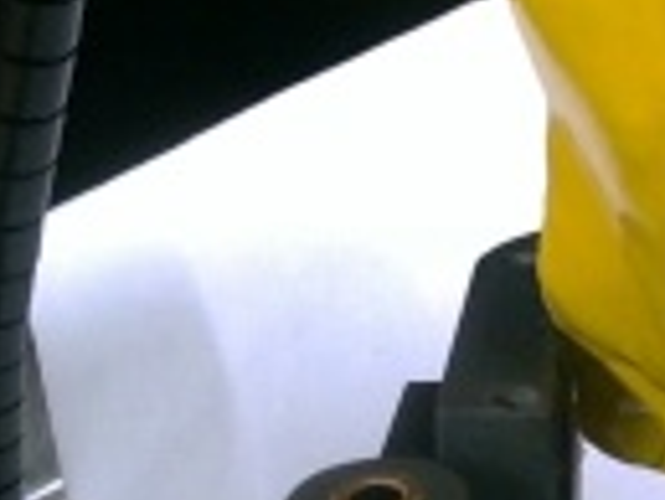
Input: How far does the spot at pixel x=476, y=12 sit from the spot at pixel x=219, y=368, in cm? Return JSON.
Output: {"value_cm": 17.1}
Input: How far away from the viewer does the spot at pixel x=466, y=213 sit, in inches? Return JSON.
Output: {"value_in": 13.5}
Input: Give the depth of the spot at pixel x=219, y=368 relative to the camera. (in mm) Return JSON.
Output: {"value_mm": 339}
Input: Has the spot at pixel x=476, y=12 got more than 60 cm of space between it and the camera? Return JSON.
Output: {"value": false}
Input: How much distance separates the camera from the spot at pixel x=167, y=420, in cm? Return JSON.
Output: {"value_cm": 33.3}
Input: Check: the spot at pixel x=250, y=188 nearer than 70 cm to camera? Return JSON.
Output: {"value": true}
